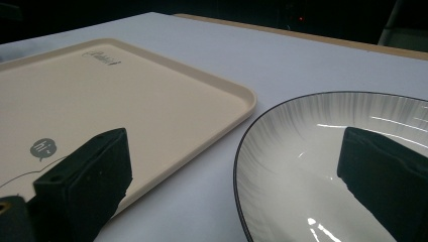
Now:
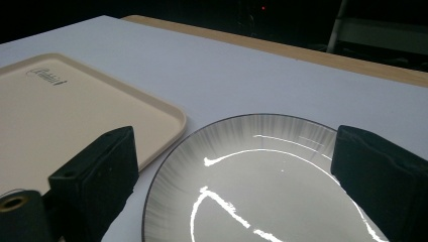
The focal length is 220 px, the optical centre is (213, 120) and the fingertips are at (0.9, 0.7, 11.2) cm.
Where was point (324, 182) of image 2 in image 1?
out of view
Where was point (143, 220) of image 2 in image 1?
[236, 191]
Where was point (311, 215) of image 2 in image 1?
out of view
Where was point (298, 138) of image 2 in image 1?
[406, 119]
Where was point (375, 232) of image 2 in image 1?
out of view
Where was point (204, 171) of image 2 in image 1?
[287, 152]
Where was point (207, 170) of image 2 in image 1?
[291, 151]
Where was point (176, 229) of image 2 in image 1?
[266, 211]
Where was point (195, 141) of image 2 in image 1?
[277, 116]
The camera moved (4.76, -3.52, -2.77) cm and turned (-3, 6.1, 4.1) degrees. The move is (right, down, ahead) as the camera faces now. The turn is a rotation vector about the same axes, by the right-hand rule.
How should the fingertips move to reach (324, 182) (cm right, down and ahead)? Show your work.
Match in image 1: out of view, so can't triangulate
Estimated depth ≈ 19.3 cm
Right of the camera = (x - centre x) * depth / focal length = (324 - 213) * 19.3 / 220 = 9.7 cm
Down from the camera = (y - centre y) * depth / focal length = (182 - 120) * 19.3 / 220 = 5.4 cm
From the fingertips = (right, down, depth) - fingertips = (9.7, 5.4, 19.3) - (0.9, 0.7, 11.2) = (8.8, 4.7, 8.1) cm
Would the fingertips close on that exact spot? no
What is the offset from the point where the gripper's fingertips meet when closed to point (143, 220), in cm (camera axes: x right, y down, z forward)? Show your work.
Match in image 1: (236, 191)
Lens distortion: small
Corrected for the turn = (236, 191) rotated by (3, -6.1, -4.1) degrees = (217, 177)
Shift in x = 217 - 143 = 74 px
Pixels from centre = 217 - 213 = 4 px
Depth = (focal length * move right - pixels from centre * move ahead) / shift = (220 * 4.76 - 4 * (-2.77)) / 74 = (1047.2 - (-11.08)) / 74 = 1058.28 / 74 = 14.3 cm
Right of the camera = (x - centre x) * depth / focal length = (143 - 213) * 14.3 / 220 = -4.5 cm
Down from the camera = (y - centre y) * depth / focal length = (220 - 120) * 14.3 / 220 = 6.5 cm
From the fingertips = (right, down, depth) - fingertips = (-4.5, 6.5, 14.3) - (0.9, 0.7, 11.2) = (-5.4, 5.8, 3.1) cm
Would the fingertips close on that exact spot? no
